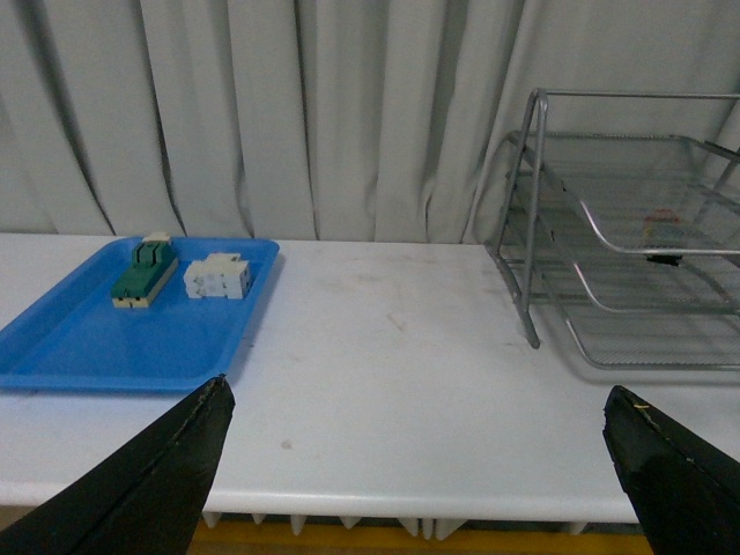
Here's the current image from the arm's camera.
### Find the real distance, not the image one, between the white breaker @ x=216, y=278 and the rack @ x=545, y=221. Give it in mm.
414 mm

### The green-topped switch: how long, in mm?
115 mm

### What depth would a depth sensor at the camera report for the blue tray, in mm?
530 mm

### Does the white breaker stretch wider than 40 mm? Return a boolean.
true

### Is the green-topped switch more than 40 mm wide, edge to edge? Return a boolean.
true

